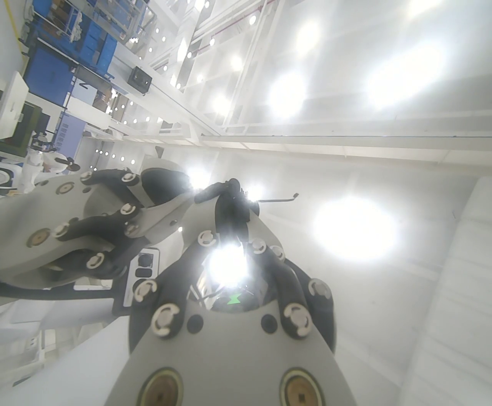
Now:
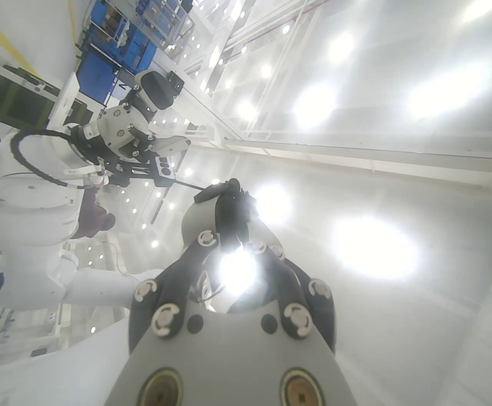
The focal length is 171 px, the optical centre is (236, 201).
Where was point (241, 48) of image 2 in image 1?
[209, 40]
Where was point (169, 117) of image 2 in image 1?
[140, 116]
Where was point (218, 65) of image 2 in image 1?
[187, 59]
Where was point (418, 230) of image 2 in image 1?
[388, 208]
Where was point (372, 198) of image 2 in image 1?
[346, 182]
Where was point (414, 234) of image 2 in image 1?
[385, 212]
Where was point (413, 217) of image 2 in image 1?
[383, 197]
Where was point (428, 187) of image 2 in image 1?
[394, 167]
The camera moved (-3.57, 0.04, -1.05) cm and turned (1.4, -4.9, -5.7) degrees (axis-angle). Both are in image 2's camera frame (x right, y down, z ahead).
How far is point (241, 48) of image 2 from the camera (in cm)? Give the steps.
Same point in image 1: (209, 40)
Lens distortion: small
Corrected for the turn = (209, 40) rotated by (-1.4, 4.9, 5.7) degrees = (240, 47)
Shift in x = 240 - 241 = -1 px, too small to triangulate
Depth by eye: about 501.7 cm
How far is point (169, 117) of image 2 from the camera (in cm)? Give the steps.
Same point in image 1: (140, 116)
Lens distortion: small
Corrected for the turn = (140, 116) rotated by (-1.4, 4.9, 5.7) degrees = (167, 117)
Shift in x = 167 - 169 = -2 px, too small to triangulate
Depth by eye: about 605.8 cm
